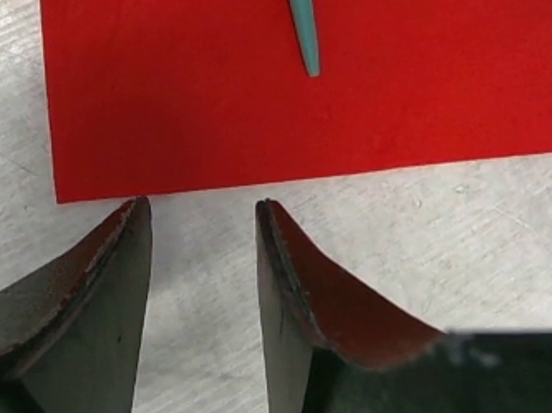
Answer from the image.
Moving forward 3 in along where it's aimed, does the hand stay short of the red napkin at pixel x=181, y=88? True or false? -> false
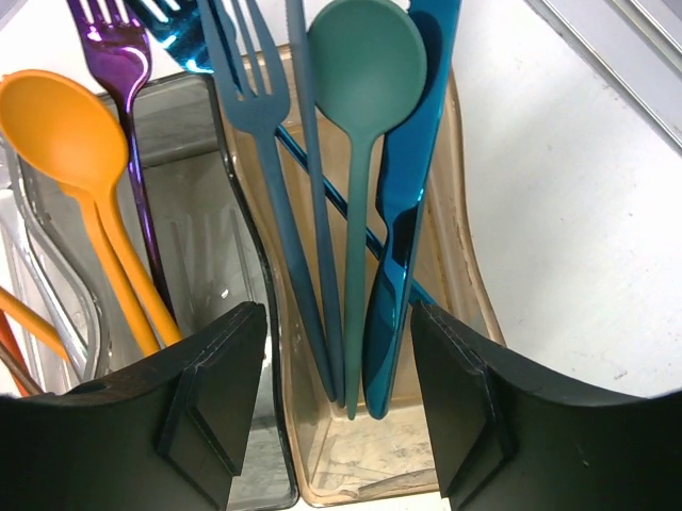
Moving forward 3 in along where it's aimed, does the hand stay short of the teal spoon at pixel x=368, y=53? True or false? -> false
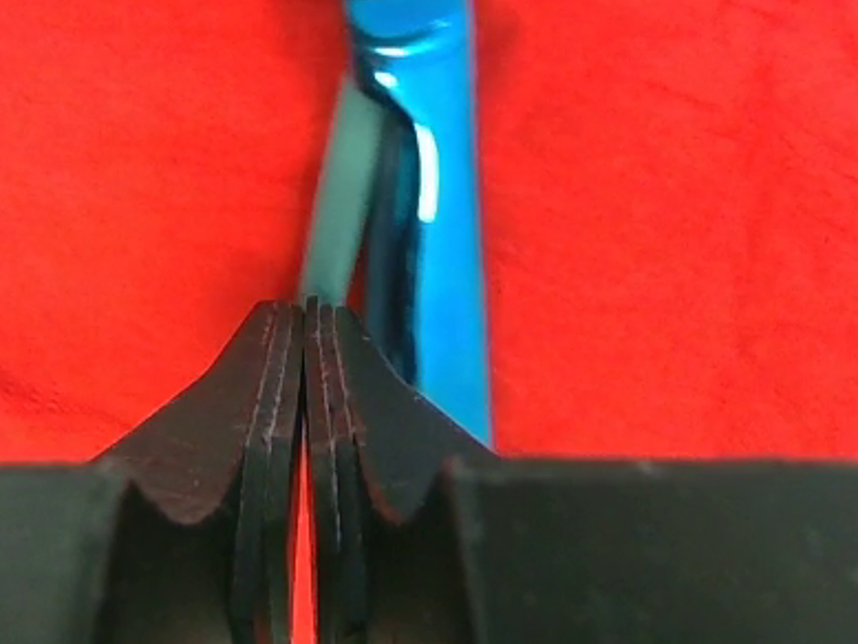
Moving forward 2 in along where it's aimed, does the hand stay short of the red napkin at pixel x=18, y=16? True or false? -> false
